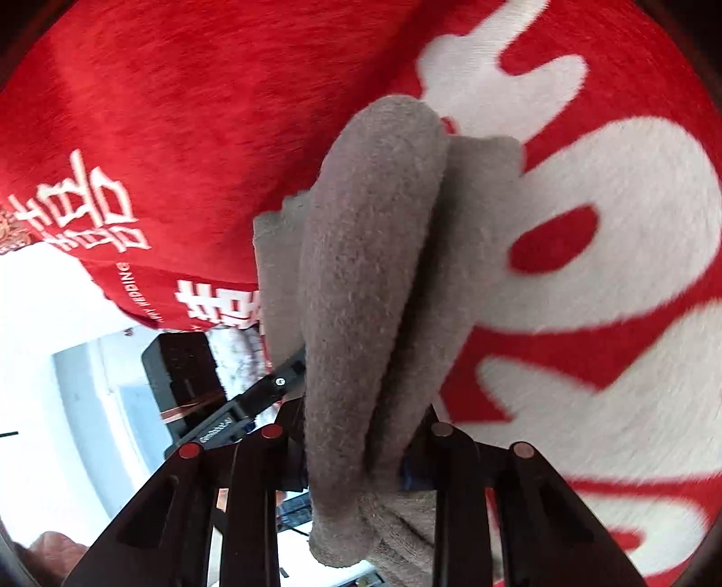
**What's the camera's distance to the spot at [192, 453]? Roughly is fine.**
around 6 centimeters

**i need the depth for the spot at [398, 510]
Roughly is fine.**
around 9 centimeters

**So how far away from us is the spot at [518, 295] in this picture? Roughly is fine.**
around 11 centimeters

**The spot at [455, 443] nearer to the lens than the spot at [215, 174]?**
yep

**Work out how far the spot at [437, 333] is from the camera's viewpoint. Roughly is fine.**
around 7 centimeters

**How far from the camera would you say the spot at [354, 494] is? Roughly is fine.**
around 8 centimeters

